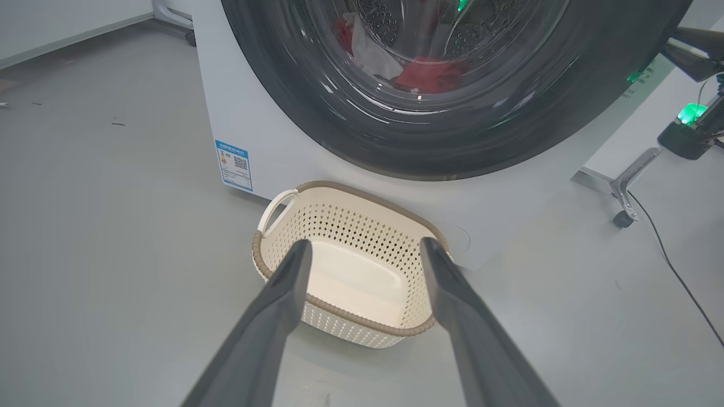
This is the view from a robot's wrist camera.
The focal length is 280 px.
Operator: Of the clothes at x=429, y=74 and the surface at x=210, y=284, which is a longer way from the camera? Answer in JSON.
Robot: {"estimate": "surface at x=210, y=284"}
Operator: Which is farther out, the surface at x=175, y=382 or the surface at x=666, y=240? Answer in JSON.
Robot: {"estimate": "surface at x=666, y=240"}
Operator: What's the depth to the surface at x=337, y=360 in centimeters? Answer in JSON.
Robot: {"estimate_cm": 43.7}
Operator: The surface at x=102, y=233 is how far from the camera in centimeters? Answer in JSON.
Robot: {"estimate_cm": 41.0}
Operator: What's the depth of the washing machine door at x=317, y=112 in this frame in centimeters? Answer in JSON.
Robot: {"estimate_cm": 36.2}
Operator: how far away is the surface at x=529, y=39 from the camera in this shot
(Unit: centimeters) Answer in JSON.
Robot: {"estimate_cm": 30.7}
